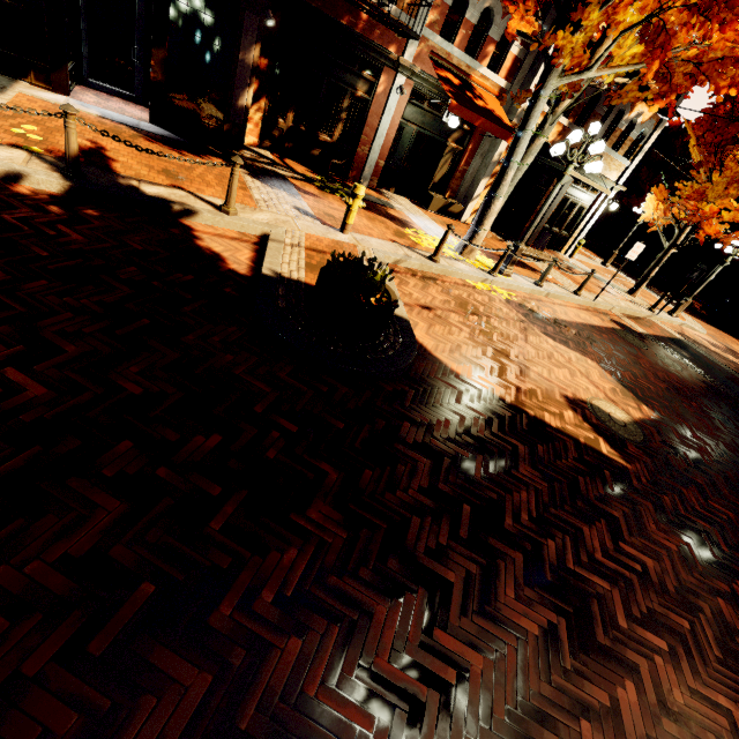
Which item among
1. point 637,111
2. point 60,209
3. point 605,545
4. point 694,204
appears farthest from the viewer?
point 637,111

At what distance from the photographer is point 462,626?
8.25 ft

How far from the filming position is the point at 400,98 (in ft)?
36.2

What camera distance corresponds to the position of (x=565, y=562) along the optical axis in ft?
10.8

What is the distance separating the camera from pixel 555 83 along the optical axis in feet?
24.7

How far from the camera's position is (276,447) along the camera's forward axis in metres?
3.06

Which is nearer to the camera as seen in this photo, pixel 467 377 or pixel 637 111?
pixel 467 377

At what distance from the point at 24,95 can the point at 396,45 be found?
8713mm

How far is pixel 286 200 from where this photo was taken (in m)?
7.81

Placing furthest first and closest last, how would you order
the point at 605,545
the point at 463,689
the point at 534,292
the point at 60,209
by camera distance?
1. the point at 534,292
2. the point at 60,209
3. the point at 605,545
4. the point at 463,689

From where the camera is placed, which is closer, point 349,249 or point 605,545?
point 605,545

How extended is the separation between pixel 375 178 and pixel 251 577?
1274 cm

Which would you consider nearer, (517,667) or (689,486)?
(517,667)

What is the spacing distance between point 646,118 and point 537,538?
18286 mm

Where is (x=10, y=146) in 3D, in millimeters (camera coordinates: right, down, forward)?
(-4855, -3026, 5004)

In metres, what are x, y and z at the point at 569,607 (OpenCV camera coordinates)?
(1.60, 1.90, 2.95)

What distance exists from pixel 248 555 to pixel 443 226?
11822 millimetres

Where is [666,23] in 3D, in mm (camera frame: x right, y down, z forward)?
(4702, -5469, 5844)

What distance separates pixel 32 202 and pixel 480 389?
6055mm

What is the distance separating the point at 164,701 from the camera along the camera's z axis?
5.66ft

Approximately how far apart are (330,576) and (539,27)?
9016 mm

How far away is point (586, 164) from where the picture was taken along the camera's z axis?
8773mm

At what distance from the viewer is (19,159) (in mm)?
4797
